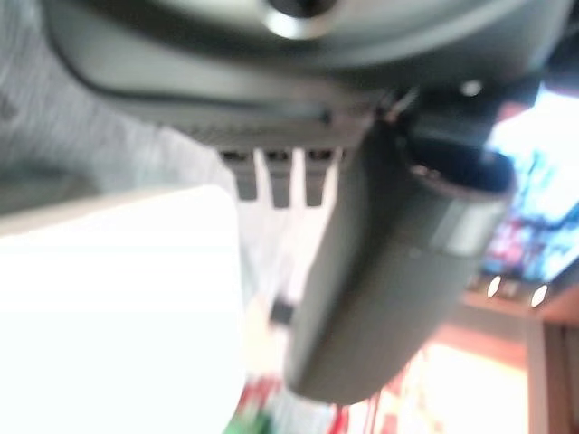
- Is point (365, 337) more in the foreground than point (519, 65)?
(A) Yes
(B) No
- B
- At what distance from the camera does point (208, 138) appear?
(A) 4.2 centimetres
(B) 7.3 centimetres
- B
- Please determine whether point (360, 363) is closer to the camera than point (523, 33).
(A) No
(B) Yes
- A
